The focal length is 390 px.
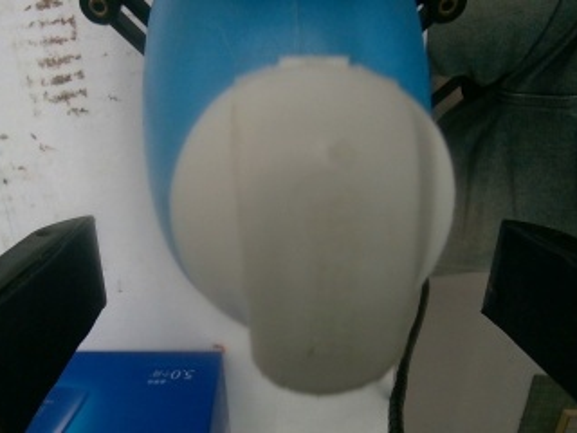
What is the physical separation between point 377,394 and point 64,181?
12.11 inches

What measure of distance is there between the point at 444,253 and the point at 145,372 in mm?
399

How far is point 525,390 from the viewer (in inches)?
46.96

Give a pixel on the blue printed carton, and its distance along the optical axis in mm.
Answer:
(134, 394), 274 mm

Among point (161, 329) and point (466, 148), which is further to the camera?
point (466, 148)

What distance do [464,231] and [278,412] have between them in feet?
1.026

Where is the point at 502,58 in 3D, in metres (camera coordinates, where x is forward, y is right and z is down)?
(0.388, 0.202, -0.150)

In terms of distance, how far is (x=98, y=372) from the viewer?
29.2 centimetres

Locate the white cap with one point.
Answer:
(314, 224)

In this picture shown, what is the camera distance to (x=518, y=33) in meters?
0.362

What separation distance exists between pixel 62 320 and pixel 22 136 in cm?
24.3

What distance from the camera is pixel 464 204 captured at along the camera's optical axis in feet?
1.599

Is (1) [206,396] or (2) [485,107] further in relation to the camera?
(2) [485,107]

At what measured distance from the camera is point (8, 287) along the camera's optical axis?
0.061 metres

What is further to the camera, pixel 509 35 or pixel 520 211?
pixel 520 211

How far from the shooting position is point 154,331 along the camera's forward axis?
312mm

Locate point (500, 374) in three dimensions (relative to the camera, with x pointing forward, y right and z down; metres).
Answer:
(1.168, 0.602, 0.452)

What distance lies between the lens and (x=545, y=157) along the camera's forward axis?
0.412 meters

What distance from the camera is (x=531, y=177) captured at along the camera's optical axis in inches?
16.93
